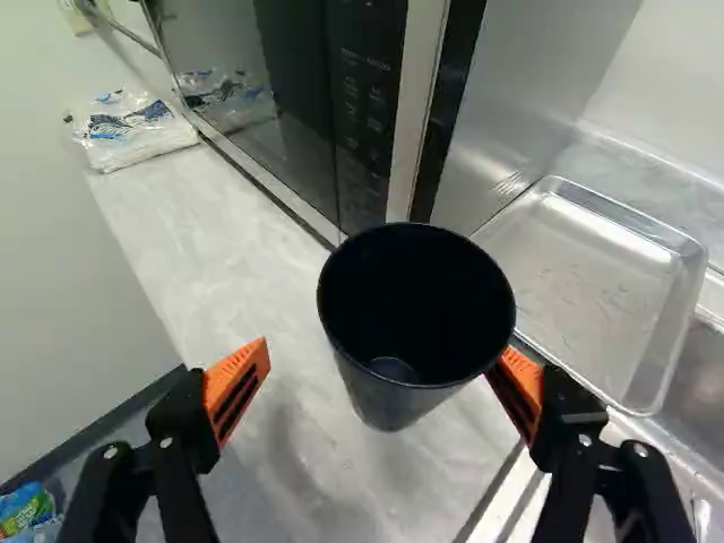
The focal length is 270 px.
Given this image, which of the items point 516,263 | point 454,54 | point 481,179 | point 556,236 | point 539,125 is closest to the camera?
point 454,54

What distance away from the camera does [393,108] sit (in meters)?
0.156

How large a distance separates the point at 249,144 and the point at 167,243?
0.587 ft

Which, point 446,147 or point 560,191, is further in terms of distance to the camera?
point 560,191

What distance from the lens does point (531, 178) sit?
38.9 cm

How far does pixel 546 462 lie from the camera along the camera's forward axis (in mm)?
114

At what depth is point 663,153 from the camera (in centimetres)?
36.6

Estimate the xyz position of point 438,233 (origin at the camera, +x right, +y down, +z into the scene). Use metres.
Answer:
(0.036, -0.026, 0.144)

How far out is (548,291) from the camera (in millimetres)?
329

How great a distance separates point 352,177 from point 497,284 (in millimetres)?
152

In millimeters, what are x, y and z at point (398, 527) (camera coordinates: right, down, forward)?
(20, 182, 197)

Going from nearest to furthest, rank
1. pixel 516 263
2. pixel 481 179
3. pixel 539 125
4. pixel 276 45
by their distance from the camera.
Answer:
pixel 276 45 < pixel 481 179 < pixel 539 125 < pixel 516 263

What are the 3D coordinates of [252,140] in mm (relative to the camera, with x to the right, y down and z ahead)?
(-150, -178, 338)

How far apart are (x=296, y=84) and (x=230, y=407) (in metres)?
0.232

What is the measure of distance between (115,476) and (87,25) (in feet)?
2.007

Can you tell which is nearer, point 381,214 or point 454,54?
point 454,54

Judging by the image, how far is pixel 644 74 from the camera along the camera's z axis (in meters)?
0.343

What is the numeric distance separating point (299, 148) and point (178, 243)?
241mm

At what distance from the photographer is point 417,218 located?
8.21 inches

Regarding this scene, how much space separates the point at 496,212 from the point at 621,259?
18.7 cm

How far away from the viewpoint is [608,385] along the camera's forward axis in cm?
25.6

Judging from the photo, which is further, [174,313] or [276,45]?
[174,313]

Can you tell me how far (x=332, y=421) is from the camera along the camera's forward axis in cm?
24.1
